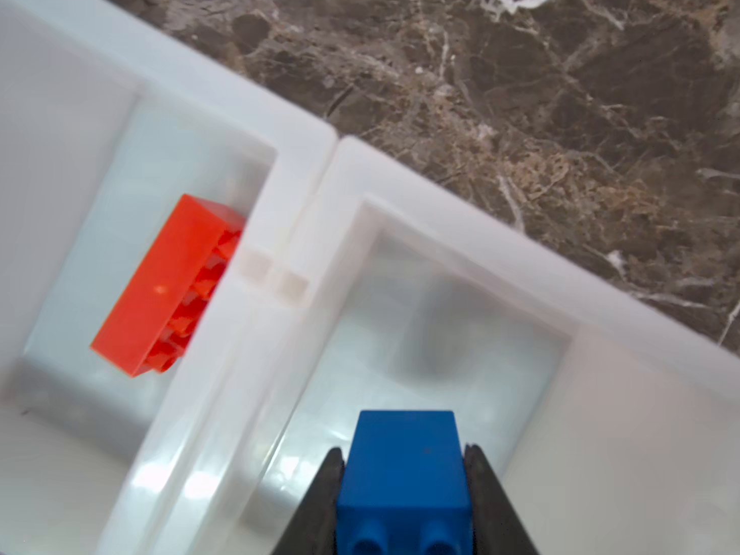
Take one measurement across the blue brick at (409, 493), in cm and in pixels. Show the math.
True size ≈ 2.8 cm
Opposite edges: (340, 493), (468, 493)
Size in the image = 468 − 340 = 128 px
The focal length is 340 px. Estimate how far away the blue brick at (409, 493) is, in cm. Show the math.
Depth = focal length × true size ÷ size in the image = 340 × 2.8 ÷ 128 = 7.4 cm
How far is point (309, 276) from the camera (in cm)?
7.8
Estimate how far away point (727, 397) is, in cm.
8.0
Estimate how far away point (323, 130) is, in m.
0.077
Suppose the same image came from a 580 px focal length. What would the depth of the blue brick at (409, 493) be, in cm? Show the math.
Depth = focal length × true size ÷ size in the image = 580 × 2.8 ÷ 128 = 12.7 cm
